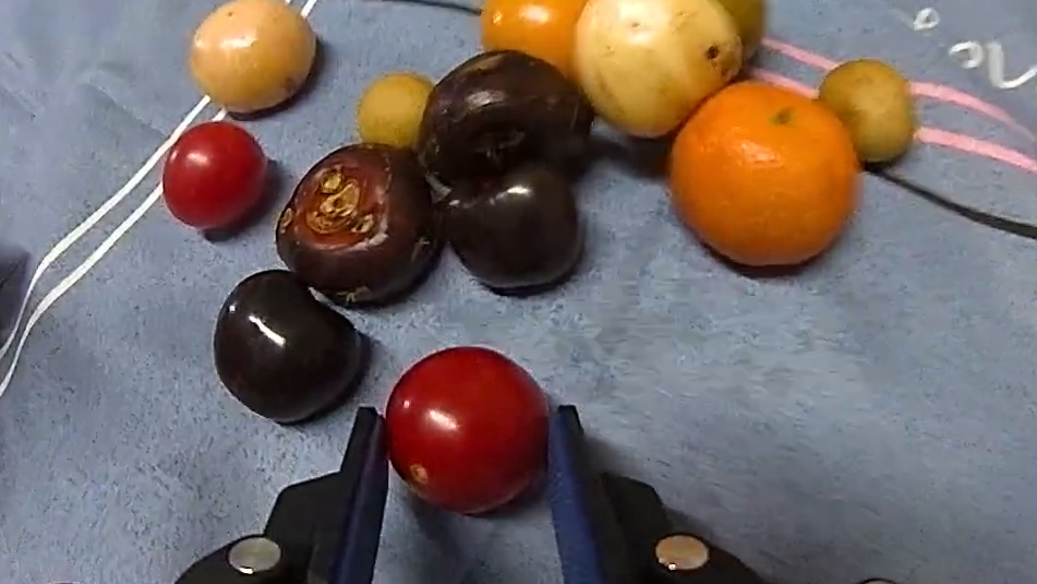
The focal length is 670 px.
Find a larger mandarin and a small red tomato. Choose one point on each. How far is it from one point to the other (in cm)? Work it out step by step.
Larger mandarin: pixel (761, 174), depth ≈ 13.0 cm
Small red tomato: pixel (466, 427), depth ≈ 11.4 cm
Difference across the image ≈ 7.7 cm
Depth difference = 13.0 - 11.4 = 1.6 cm
Straight-line distance = √(difference across the image² + depth difference²) = √(7.7² + 1.6²) = 7.9 cm
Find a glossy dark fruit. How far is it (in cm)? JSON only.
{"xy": [282, 345], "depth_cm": 14.1}
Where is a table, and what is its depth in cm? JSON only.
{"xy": [808, 528], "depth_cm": 11.4}
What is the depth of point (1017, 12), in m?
0.167
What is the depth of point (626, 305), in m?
0.152
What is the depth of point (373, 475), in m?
0.103
